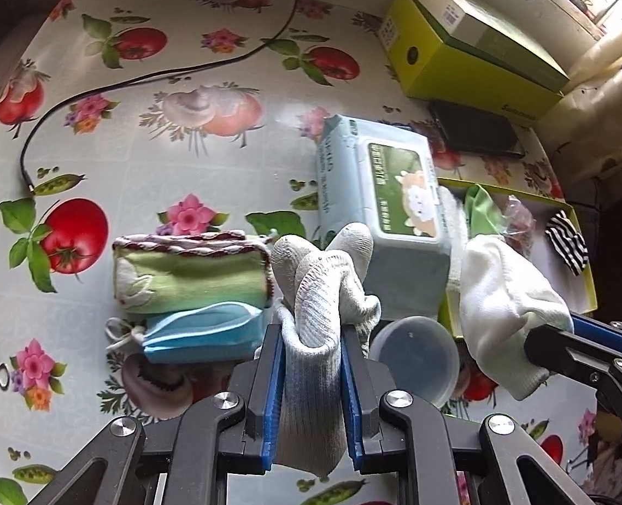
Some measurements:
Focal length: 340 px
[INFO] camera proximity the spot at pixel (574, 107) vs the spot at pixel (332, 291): The spot at pixel (332, 291)
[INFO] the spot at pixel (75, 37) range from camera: 26.5 centimetres
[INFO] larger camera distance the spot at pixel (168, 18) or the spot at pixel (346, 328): The spot at pixel (168, 18)
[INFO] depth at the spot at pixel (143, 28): 32.1 centimetres
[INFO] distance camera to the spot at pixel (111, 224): 24.3 centimetres
